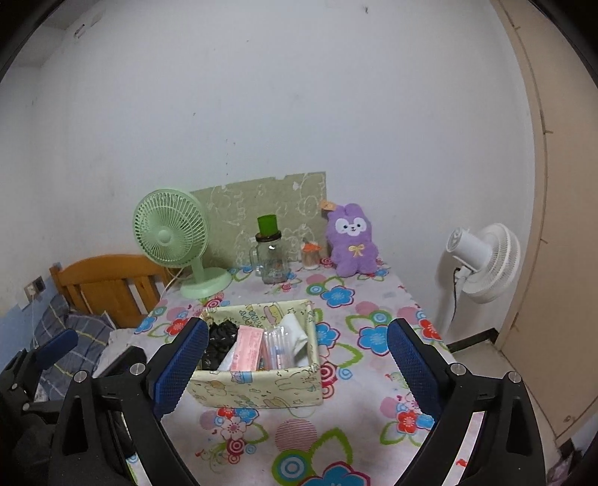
(1) Would a gripper nudging the white floor fan near (482, 262) straight to the image's vertical midline push it right or left?
Solution: left
(2) If my eyes are on the purple plush toy and I'm where the camera is, should I glance left or right to spot the green desk fan near (175, 239)?
Solution: left
(3) Pick the item nearer the photo's left edge: the purple plush toy or the green desk fan near (175, 239)?
Solution: the green desk fan
(4) To keep a napkin apart from the white floor fan near (482, 262), which side of the photo, right or left, should it be placed on?
Solution: left
